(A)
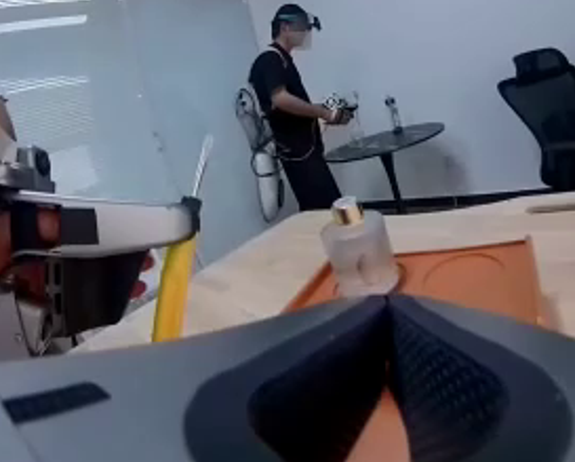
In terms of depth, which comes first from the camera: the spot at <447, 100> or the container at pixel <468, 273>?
the container at pixel <468, 273>
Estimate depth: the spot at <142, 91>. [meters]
2.06m
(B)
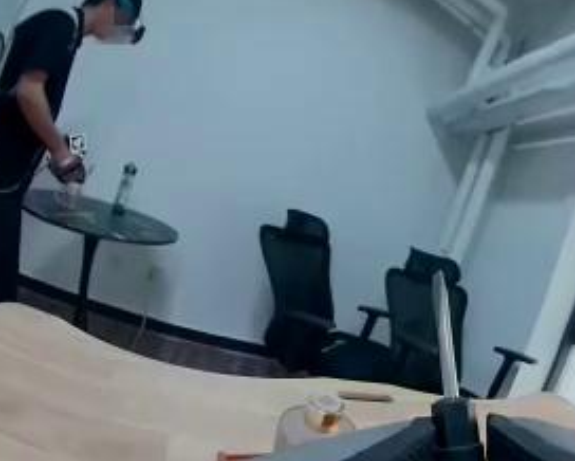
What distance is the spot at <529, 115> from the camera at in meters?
1.36m
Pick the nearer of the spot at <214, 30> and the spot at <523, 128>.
the spot at <523, 128>
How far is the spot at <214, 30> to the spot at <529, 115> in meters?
1.94m
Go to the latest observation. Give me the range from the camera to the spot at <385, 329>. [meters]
2.07m
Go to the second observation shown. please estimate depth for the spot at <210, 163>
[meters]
2.06m
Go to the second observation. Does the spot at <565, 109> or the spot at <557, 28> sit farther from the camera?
the spot at <557, 28>
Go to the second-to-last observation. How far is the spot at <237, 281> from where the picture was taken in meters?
0.67m
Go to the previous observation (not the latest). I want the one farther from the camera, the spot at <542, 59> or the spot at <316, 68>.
the spot at <316, 68>
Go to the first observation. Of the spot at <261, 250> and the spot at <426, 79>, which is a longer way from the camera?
the spot at <426, 79>
